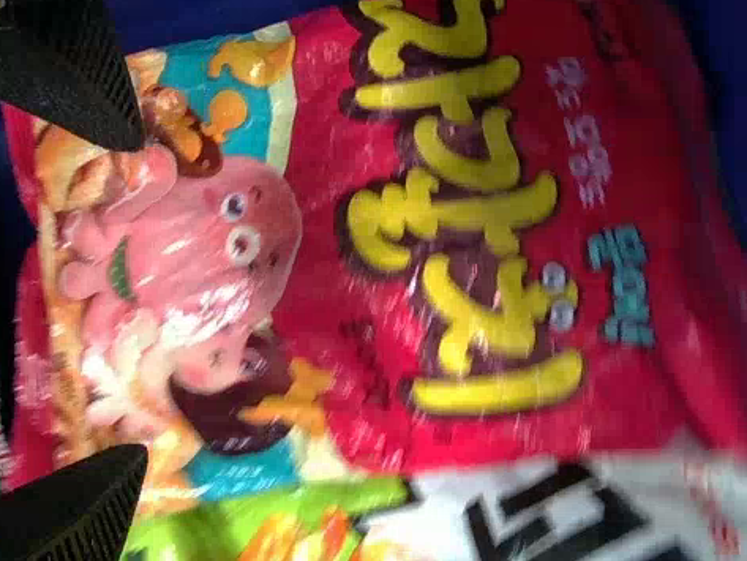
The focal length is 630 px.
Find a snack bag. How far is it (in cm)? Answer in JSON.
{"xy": [414, 234], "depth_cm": 16.4}
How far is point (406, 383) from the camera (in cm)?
16.7
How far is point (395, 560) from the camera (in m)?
0.180
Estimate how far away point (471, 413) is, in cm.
16.4
